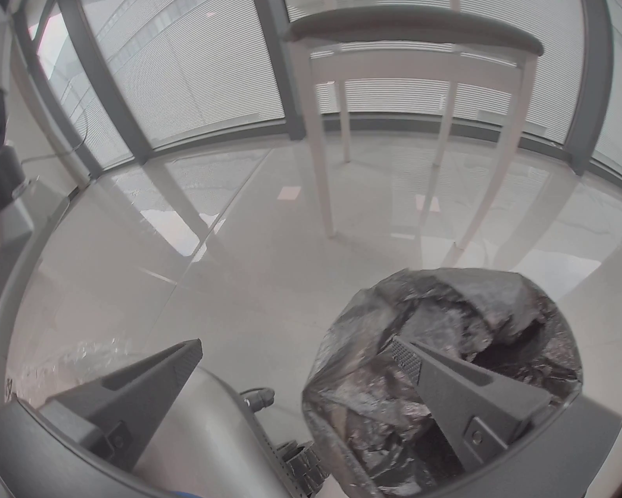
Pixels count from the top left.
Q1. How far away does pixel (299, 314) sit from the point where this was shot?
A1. Approx. 16.3 in.

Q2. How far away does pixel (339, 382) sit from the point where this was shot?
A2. Approx. 4.3 in.

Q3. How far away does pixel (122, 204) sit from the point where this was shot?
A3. Approx. 36.0 in.

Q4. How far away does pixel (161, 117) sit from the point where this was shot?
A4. Approx. 40.8 in.

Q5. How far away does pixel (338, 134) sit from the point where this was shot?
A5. Approx. 34.5 in.

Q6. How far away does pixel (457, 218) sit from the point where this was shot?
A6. Approx. 19.2 in.

